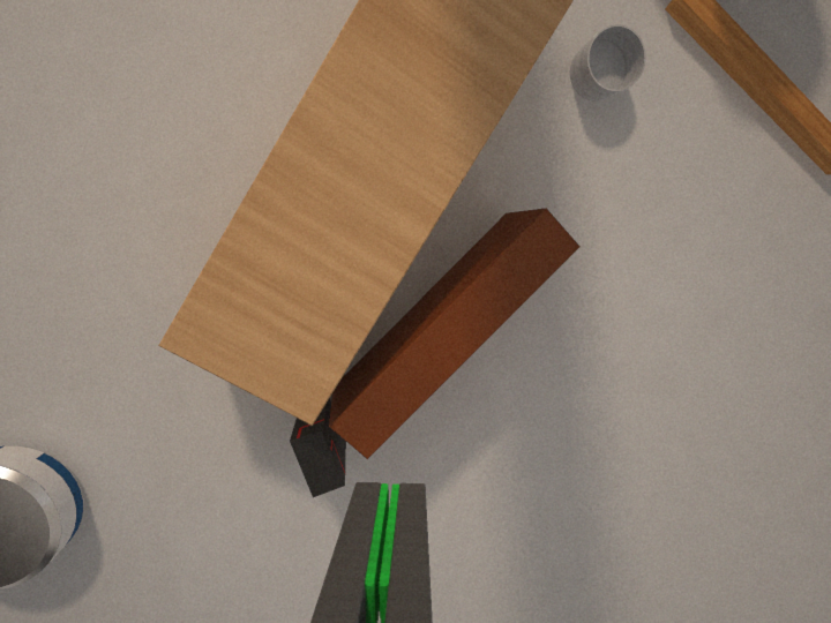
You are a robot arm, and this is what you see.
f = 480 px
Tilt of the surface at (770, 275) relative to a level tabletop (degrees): 0°
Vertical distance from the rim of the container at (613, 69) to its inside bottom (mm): 21 millimetres
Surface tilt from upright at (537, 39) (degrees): 90°
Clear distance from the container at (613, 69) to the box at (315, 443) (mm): 272 millimetres
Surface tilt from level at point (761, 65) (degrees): 0°
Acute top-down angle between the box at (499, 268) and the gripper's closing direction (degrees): 45°
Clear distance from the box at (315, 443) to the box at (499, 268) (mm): 6 millimetres
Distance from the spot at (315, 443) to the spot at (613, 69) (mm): 313 millimetres
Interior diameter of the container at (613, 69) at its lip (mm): 37 millimetres
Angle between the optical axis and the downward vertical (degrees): 12°
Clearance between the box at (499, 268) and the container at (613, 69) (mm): 94 millimetres
